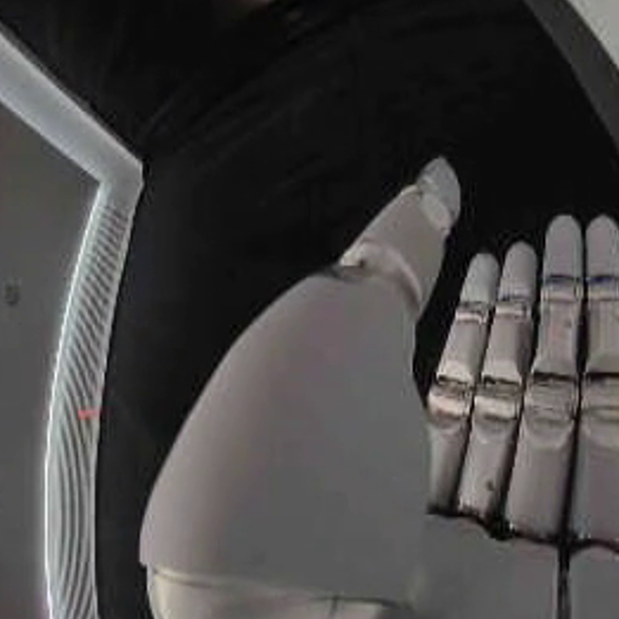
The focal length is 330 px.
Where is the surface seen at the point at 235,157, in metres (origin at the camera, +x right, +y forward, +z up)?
(-0.270, 1.087, 0.423)

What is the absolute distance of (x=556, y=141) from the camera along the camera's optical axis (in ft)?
1.708

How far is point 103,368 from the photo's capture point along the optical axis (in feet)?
4.277

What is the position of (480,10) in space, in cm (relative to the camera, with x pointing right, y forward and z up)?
(46.5, 70.8, 73.9)

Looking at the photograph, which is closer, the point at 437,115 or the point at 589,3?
the point at 589,3

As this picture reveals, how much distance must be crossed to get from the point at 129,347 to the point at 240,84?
954mm

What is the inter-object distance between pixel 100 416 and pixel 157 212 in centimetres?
74.8

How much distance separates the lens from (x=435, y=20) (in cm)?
78.2

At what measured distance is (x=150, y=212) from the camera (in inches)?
53.70

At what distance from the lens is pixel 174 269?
1.132m

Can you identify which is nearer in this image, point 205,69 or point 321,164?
point 321,164

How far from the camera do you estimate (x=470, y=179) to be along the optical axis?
0.616 m

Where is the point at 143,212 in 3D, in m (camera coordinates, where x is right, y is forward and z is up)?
(-0.794, 1.415, 0.362)

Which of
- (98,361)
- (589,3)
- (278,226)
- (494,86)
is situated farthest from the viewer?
(98,361)

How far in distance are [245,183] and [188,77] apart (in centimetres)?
59.2

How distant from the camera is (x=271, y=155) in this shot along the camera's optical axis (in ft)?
3.232

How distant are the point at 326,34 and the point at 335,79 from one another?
0.783 ft

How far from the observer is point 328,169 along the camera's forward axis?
841 millimetres

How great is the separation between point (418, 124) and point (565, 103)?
1.213ft

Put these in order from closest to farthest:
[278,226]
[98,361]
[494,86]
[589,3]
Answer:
[589,3] < [494,86] < [278,226] < [98,361]

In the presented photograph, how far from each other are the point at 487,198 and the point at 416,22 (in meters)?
0.591

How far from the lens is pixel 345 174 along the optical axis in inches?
31.74

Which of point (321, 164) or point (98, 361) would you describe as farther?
point (98, 361)
